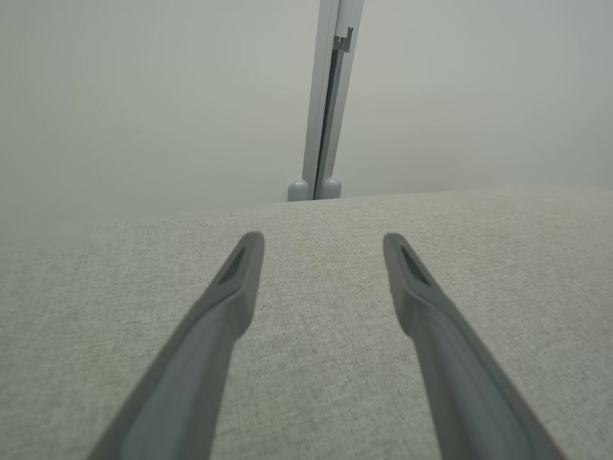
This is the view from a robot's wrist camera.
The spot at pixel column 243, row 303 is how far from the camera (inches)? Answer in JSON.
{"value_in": 3.2}

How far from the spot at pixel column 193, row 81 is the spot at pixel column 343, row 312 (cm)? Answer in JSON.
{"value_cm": 41.8}

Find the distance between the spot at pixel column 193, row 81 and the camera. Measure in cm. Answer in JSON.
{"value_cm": 45.8}

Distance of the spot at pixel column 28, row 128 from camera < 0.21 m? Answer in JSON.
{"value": false}

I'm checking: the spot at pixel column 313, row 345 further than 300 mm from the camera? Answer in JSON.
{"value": false}

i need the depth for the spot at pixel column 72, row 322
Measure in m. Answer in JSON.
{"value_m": 0.187}

